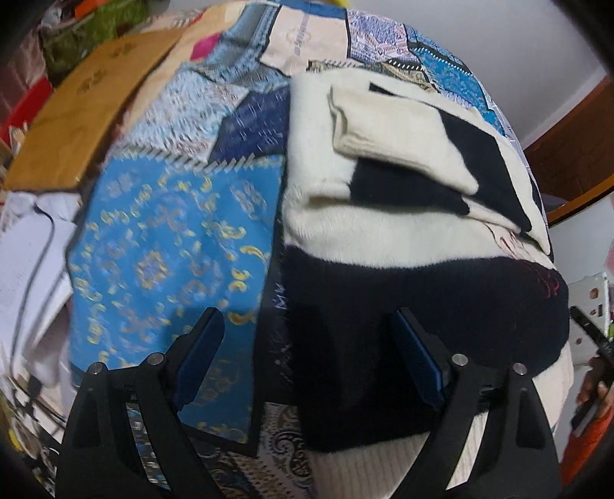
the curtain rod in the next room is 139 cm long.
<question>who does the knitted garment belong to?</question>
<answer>i can't tell who owns it from the photo.</answer>
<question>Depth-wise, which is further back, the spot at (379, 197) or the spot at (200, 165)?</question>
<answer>The spot at (200, 165)</answer>
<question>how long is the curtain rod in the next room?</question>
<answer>139 cm</answer>
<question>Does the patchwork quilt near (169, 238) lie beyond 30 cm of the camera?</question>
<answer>No</answer>
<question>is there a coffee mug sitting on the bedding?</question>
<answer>no, there's no coffee mug on it.</answer>
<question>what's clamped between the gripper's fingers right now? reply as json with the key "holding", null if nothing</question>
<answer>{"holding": null}</answer>
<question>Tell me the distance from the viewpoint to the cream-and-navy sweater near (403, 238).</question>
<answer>14.1 cm</answer>
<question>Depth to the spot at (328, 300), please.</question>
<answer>12.5 cm</answer>
